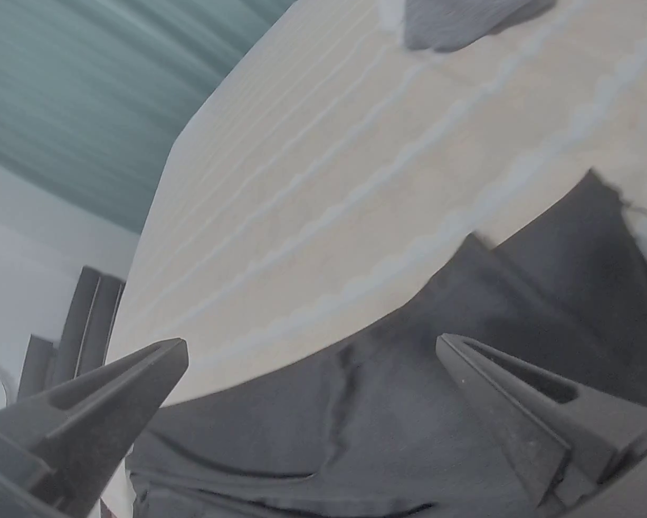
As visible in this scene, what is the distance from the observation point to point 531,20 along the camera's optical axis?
14.5cm

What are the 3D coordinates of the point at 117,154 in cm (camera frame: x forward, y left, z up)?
(142.2, 136.5, 63.7)

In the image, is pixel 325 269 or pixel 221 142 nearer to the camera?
pixel 325 269

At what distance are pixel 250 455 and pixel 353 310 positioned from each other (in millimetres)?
153

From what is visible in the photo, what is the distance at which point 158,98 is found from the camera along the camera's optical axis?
118.0cm

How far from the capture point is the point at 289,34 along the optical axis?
0.568 metres

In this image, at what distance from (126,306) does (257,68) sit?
776 mm

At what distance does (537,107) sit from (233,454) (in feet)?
1.190

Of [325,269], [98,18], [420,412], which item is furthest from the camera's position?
[98,18]

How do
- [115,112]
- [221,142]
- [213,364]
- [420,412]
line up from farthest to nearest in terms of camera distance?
[115,112]
[221,142]
[213,364]
[420,412]

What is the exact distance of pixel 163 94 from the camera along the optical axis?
117.1 cm

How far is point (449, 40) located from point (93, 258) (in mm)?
2550

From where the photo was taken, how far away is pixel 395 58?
0.252 metres

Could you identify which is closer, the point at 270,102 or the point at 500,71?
the point at 500,71

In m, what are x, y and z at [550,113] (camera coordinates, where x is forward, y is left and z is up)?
(0.133, -0.153, 0.087)

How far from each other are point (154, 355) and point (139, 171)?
202.6cm

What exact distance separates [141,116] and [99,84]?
31.1 cm

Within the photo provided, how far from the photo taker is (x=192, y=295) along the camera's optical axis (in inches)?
15.17

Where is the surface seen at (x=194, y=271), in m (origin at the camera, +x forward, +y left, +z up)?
(0.407, 0.201, -0.025)

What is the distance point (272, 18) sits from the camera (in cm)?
96.0

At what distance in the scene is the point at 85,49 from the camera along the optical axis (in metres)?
0.834

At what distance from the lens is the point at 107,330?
1.645 metres

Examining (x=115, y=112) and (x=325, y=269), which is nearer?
(x=325, y=269)
